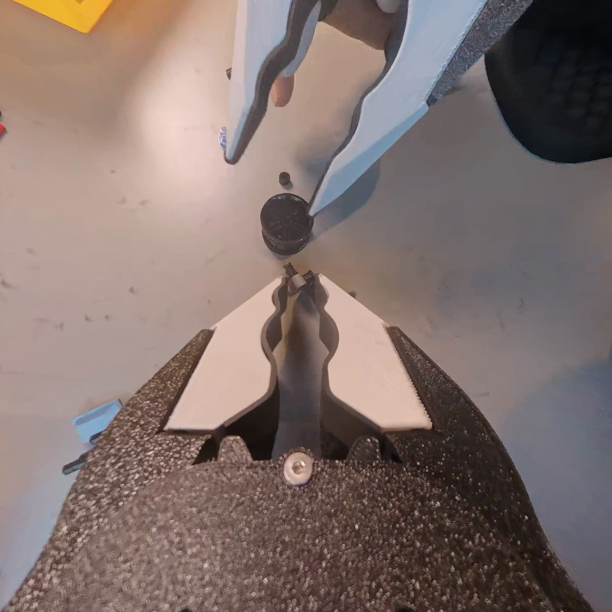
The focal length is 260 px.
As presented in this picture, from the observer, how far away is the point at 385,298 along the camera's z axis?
0.166 meters

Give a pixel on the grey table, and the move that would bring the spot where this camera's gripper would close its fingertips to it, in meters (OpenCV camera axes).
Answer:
[132, 231], offset (-0.104, -0.030, 0.001)

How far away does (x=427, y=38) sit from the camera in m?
0.091

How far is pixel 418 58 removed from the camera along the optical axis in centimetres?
9.4

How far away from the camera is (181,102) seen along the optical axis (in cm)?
17.0

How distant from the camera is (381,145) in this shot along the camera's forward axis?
11.0cm

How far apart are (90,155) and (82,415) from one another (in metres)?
0.152

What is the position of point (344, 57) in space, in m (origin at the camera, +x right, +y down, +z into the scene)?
(0.028, -0.184, 0.191)

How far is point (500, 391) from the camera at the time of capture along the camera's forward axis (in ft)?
0.538

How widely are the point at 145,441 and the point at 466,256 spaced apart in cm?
20.0

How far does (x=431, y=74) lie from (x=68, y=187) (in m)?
0.198

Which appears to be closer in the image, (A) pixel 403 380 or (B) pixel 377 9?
(A) pixel 403 380

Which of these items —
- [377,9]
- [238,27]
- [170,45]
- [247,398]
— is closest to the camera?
[247,398]

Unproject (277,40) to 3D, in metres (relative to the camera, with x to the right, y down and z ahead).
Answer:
(-0.011, -0.099, 0.096)

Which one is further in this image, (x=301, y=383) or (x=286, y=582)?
(x=301, y=383)

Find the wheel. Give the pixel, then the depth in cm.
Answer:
(286, 223), 14.4 cm

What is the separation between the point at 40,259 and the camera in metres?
0.145

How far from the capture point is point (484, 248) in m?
0.179

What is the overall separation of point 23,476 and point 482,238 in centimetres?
30.0
